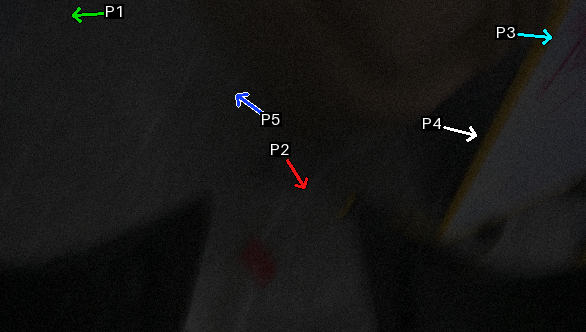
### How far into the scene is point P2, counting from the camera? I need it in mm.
about 311 millimetres

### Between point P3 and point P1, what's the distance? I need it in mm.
about 384 millimetres

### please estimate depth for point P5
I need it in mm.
about 312 millimetres

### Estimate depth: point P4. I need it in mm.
about 368 millimetres

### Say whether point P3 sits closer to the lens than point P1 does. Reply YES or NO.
YES

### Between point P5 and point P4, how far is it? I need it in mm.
about 293 millimetres

